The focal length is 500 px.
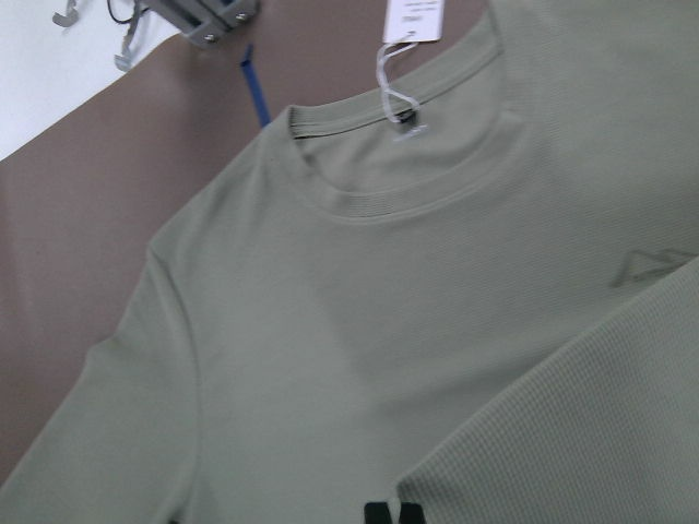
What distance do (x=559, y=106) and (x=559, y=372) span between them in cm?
20.5

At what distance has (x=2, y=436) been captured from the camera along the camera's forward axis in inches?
19.48

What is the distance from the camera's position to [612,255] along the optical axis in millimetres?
299

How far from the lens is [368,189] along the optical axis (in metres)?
0.366

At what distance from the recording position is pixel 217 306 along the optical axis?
0.407 metres

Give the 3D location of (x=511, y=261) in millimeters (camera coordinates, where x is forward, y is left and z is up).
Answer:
(322, -102, -1)

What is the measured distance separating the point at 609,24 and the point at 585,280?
0.161 meters

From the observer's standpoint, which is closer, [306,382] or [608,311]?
[608,311]

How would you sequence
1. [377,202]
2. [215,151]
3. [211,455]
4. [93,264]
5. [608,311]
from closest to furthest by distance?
1. [608,311]
2. [377,202]
3. [211,455]
4. [215,151]
5. [93,264]

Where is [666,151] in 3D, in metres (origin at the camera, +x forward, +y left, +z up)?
(0.294, -0.184, 0.064)

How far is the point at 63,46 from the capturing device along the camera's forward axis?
67.2cm

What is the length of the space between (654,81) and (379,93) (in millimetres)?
176

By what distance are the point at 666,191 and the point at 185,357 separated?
1.188ft

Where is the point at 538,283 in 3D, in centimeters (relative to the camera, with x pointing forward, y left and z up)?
(31.4, -11.7, -1.4)

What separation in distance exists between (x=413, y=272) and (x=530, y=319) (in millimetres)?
81

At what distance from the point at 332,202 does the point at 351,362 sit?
11.8 centimetres

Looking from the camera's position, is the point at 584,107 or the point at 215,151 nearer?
the point at 584,107

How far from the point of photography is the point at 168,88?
451 mm

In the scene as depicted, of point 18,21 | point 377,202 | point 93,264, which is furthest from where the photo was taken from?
point 18,21

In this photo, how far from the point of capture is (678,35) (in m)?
0.299

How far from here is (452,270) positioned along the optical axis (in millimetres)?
337

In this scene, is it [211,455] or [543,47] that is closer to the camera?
[543,47]

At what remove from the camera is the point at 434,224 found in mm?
345
